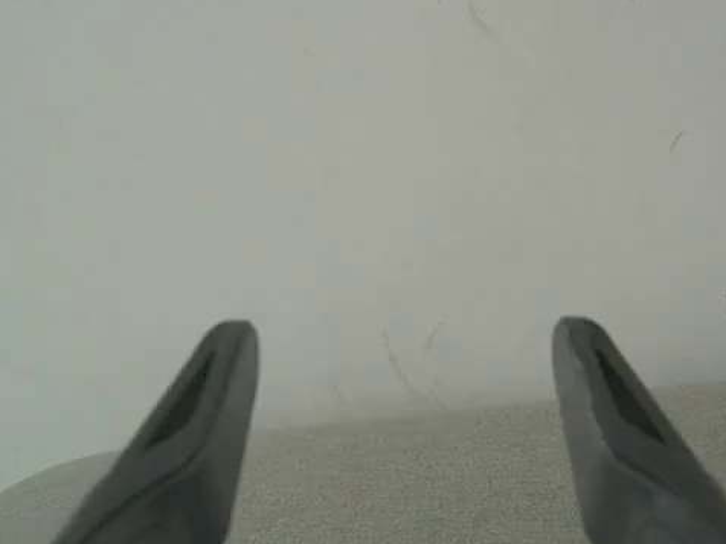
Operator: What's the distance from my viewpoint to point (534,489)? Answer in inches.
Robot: 14.5 in.
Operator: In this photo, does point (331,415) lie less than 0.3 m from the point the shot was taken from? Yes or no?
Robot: No.
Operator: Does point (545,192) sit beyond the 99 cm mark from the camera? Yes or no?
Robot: No.
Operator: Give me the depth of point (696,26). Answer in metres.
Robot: 0.448 m.
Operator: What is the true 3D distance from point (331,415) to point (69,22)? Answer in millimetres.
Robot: 360 mm.
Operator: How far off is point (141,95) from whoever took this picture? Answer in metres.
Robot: 0.542 m.
